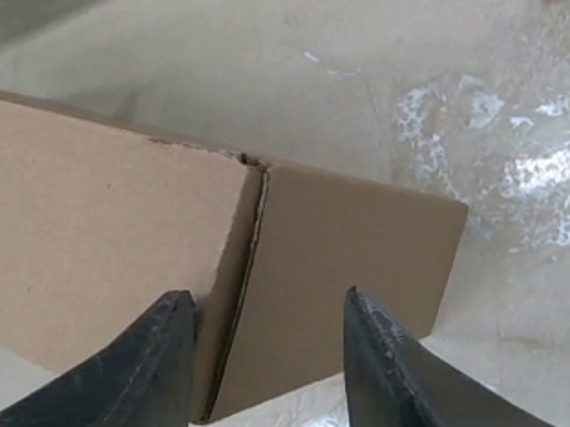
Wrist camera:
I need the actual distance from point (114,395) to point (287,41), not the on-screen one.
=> 28.6 centimetres
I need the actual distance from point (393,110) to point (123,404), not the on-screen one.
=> 26.0 centimetres
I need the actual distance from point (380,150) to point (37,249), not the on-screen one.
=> 19.0 centimetres
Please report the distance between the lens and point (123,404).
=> 8.6 centimetres
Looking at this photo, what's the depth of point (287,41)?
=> 35.4 centimetres
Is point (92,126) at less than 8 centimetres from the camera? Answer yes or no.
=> no
